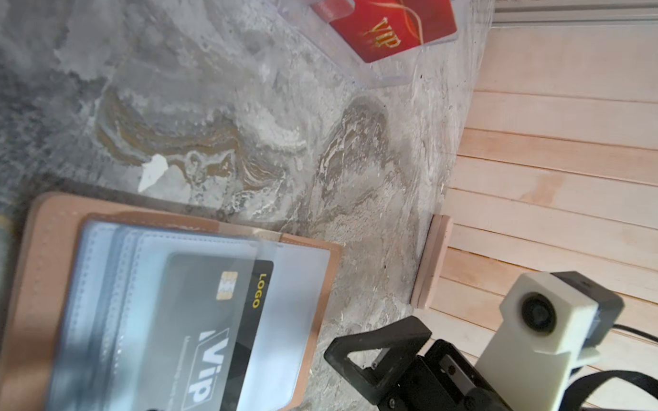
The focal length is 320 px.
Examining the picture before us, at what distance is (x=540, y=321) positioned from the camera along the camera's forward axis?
0.541ft

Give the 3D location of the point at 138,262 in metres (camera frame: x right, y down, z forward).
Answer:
(-0.059, 0.017, 0.096)

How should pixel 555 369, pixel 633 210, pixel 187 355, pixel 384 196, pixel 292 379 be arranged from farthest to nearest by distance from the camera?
pixel 633 210 > pixel 384 196 > pixel 292 379 > pixel 555 369 > pixel 187 355

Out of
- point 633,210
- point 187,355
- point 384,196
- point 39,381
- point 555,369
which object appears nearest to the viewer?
point 39,381

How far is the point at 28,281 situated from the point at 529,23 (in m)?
0.822

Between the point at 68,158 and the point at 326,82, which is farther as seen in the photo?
the point at 326,82

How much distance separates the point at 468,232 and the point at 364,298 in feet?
1.504

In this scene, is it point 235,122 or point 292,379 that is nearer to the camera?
point 235,122

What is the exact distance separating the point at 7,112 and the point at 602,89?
2.648ft

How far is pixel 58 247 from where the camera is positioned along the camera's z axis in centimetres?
8.0

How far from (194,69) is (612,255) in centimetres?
76.2

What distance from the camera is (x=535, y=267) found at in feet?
2.137

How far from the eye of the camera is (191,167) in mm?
117

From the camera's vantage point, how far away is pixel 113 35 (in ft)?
0.291

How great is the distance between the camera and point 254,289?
140mm

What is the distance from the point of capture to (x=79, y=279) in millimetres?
84

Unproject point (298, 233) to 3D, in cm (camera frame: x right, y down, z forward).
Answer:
(-1.9, 1.7, 19.0)

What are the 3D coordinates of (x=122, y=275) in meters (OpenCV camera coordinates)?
(-0.062, 0.020, 0.093)

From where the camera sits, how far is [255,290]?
141 millimetres

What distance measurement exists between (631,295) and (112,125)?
2.643 ft

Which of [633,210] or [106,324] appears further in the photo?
[633,210]

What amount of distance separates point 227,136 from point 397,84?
189 mm

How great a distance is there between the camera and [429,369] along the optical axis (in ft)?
0.711
